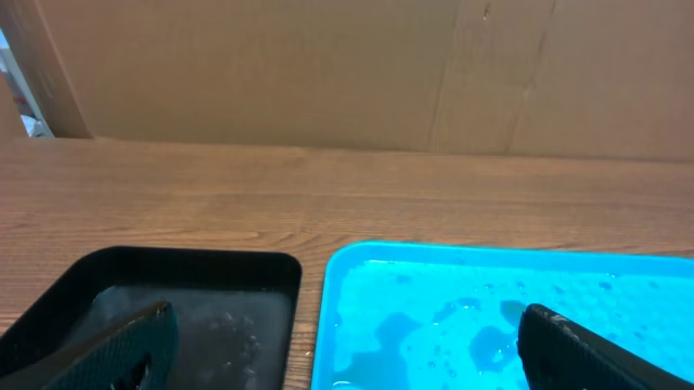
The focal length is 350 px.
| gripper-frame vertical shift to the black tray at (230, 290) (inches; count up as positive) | -6 |
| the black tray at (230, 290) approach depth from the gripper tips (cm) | 18 |
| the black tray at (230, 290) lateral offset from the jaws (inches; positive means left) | +4 |
